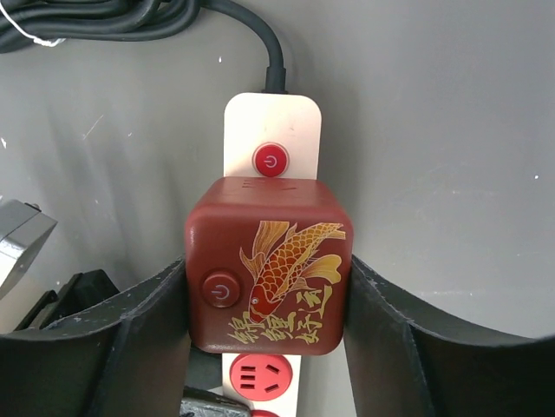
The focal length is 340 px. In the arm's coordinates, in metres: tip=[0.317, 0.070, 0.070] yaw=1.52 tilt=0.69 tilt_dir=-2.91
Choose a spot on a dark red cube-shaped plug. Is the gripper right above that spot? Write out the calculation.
Dark red cube-shaped plug: pixel (269, 261)
Going straight down, the gripper lands at: (268, 257)
Error right in the image ≈ 0.008 m
Error up in the image ≈ 0.012 m
Image right, in the arm's axes = (cos(yaw), sin(yaw)) = (cos(1.52), sin(1.52)) = (0.051, 0.999)
Image up, in the arm's axes = (-sin(yaw), cos(yaw)) = (-0.999, 0.051)
Move = error right * image right + error up * image up = 0.008 * (0.051, 0.999) + 0.012 * (-0.999, 0.051) = (-0.012, 0.009) m
Target = tip + move = (0.317, 0.070) + (-0.012, 0.009) = (0.305, 0.079) m
Length of the move = sqrt((-0.012)^2 + 0.009^2) = 0.015 m
Lined up (within 0.02 m)? 0.015 < 0.02, so yes
